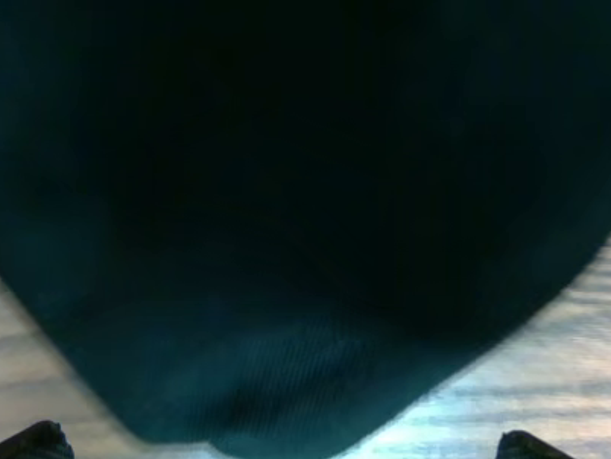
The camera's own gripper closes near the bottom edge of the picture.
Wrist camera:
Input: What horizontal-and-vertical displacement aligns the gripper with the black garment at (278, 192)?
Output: You'd go 0.000 metres to the right and 0.046 metres up.
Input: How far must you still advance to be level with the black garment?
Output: Around 0.016 metres to go.
